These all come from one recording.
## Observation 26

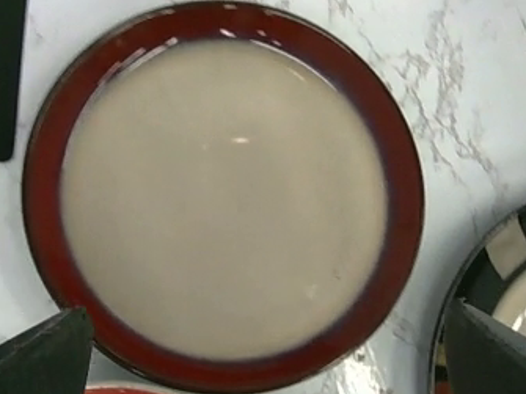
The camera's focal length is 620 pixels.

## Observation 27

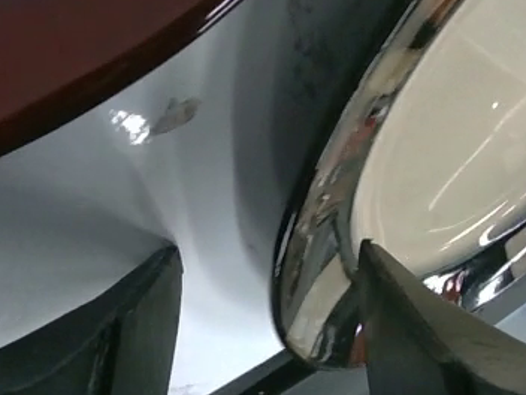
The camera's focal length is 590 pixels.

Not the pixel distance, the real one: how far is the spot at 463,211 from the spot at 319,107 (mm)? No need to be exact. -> About 101 millimetres.
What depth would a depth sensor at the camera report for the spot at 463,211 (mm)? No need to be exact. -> I'd say 220 millimetres.
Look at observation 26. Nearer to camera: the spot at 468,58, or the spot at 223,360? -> The spot at 223,360.
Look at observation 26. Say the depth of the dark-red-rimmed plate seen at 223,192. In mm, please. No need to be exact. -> Depth: 331 millimetres.
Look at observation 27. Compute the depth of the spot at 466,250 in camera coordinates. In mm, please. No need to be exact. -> Close to 241 millimetres.
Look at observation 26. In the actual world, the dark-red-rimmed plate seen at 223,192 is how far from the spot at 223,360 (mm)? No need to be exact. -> I get 88 millimetres.
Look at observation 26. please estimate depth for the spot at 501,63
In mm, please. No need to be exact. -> Close to 380 millimetres.
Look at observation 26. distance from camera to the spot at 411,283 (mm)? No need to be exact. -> The camera is 338 millimetres from the spot at 411,283.
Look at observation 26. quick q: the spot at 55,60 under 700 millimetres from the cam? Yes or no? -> yes
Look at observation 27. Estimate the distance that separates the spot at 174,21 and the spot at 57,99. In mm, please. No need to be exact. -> Somewhere around 18 millimetres.
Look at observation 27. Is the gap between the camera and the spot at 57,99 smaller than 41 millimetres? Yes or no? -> no
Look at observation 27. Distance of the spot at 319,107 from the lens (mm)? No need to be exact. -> It's 145 millimetres away.
